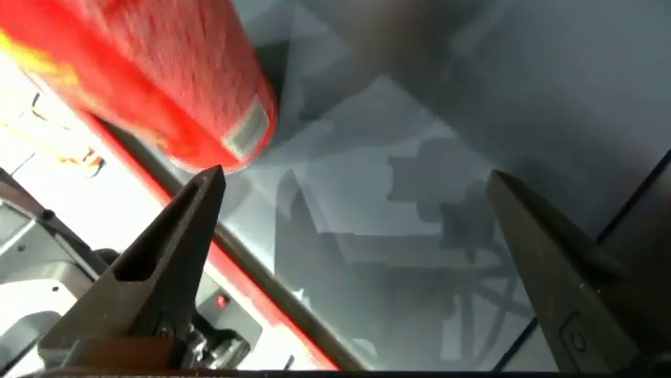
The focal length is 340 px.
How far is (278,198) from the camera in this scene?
194 millimetres

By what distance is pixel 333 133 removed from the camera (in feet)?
0.662

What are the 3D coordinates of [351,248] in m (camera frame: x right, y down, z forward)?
(0.010, 0.033, 0.189)

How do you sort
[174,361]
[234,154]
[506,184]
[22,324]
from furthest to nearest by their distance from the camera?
[22,324], [234,154], [506,184], [174,361]

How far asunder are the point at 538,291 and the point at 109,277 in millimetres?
105

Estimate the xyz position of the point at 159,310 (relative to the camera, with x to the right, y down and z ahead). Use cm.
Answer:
(-3.8, 2.7, 7.6)

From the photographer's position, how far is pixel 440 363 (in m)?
0.176

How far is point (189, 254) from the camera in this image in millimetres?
92

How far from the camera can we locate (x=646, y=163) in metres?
0.198

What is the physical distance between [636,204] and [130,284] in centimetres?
24.4

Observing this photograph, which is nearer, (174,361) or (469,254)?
(174,361)

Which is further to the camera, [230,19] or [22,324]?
[22,324]

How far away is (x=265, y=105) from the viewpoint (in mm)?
177

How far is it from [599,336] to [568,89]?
0.183m

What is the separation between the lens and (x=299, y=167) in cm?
19.8

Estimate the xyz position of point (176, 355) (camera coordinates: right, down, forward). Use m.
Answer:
(-0.028, 0.030, 0.062)

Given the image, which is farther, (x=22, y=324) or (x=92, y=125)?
(x=22, y=324)

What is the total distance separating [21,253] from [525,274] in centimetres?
40.6

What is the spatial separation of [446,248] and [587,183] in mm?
90

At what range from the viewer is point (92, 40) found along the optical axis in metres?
0.076

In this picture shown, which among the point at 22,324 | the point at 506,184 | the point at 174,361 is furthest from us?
the point at 22,324

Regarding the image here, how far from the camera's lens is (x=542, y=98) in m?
0.206

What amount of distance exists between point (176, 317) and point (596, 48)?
26.3cm
